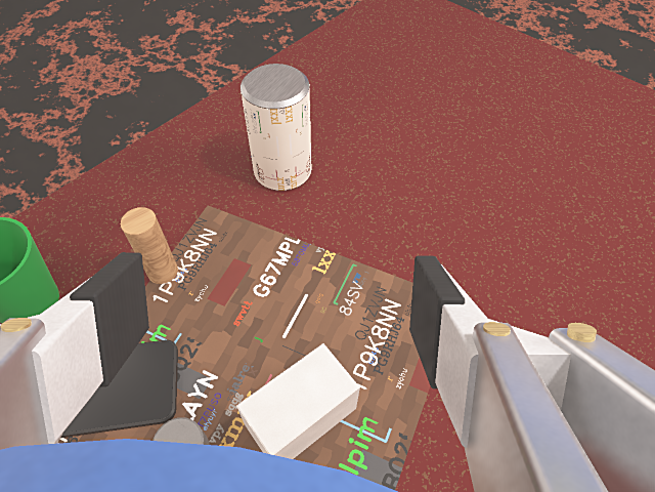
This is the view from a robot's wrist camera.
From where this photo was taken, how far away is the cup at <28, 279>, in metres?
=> 0.414
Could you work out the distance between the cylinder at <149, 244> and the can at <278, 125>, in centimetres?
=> 16.2
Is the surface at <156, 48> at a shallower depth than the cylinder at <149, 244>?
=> No
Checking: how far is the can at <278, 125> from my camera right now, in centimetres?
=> 47.5
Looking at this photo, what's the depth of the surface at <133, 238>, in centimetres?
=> 42.4
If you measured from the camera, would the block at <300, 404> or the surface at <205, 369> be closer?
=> block at <300, 404>
